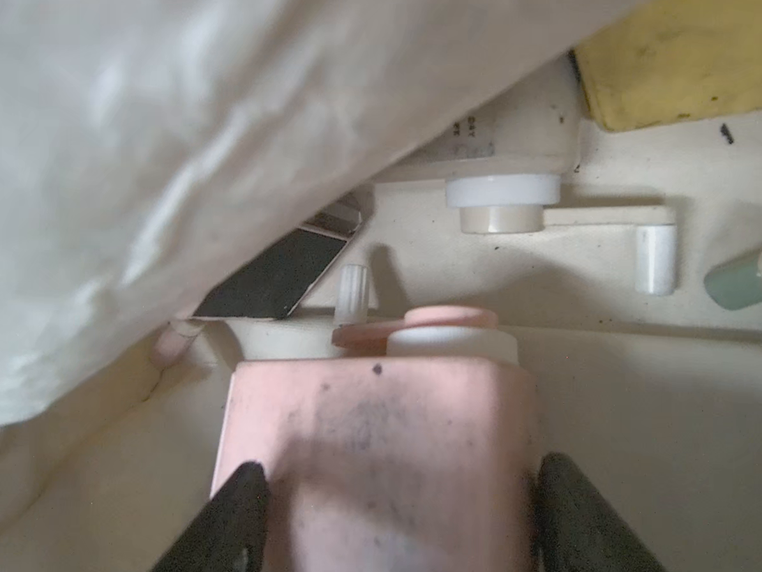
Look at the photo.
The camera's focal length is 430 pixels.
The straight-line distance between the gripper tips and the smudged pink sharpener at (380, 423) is 0.016 metres.
